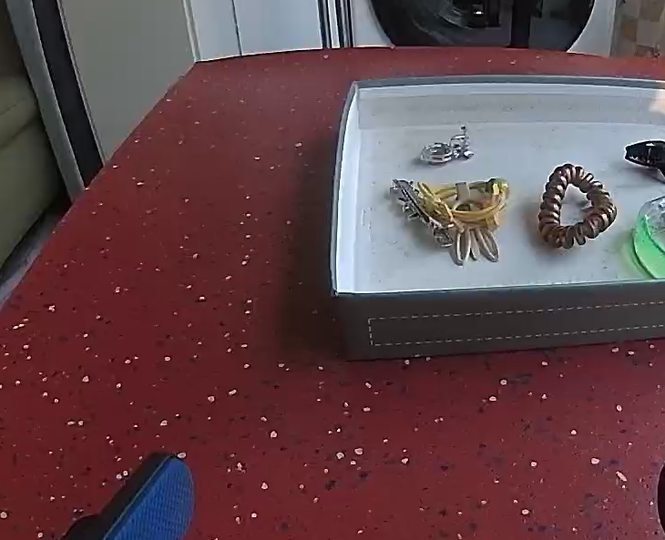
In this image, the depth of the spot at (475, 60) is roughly 47.3 cm.
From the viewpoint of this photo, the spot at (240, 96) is 46.4 cm away.
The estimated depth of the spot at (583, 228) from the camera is 24.2 cm.
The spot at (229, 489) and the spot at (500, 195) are 19.0 cm apart.
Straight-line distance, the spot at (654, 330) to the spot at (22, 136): 115.9 cm.
